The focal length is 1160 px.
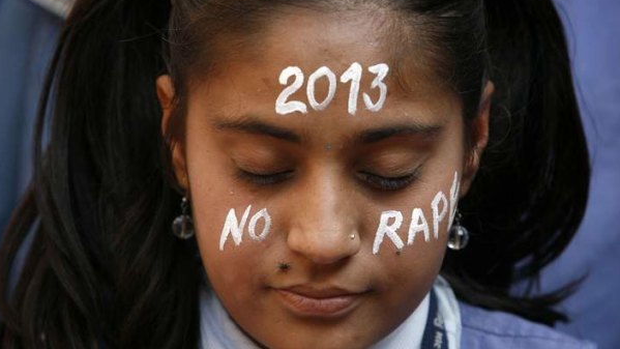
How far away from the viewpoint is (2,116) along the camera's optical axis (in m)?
2.20

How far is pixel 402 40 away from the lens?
156cm

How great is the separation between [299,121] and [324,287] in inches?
9.0

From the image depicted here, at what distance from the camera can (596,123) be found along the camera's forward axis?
7.64 ft

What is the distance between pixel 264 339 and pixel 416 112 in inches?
15.4

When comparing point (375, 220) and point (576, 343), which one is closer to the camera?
point (375, 220)

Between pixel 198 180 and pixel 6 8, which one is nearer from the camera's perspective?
pixel 198 180

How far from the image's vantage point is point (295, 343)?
1.61m

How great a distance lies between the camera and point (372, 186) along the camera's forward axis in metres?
1.58

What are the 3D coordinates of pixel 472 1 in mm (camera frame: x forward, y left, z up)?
(1691, -238, 253)

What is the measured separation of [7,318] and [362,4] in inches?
32.0

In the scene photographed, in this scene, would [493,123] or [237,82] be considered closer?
[237,82]

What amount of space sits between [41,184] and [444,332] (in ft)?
2.33

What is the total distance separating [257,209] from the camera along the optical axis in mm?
1581

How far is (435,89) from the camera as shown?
1597mm

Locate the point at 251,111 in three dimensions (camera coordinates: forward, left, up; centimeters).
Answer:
(154, 8, 8)

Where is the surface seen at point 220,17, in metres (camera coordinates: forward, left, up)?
(1.59, 0.12, 0.22)

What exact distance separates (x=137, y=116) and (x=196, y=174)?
362 mm

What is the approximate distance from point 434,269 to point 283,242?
247 mm

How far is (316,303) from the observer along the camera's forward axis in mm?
1581

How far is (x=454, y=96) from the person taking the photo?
64.7 inches
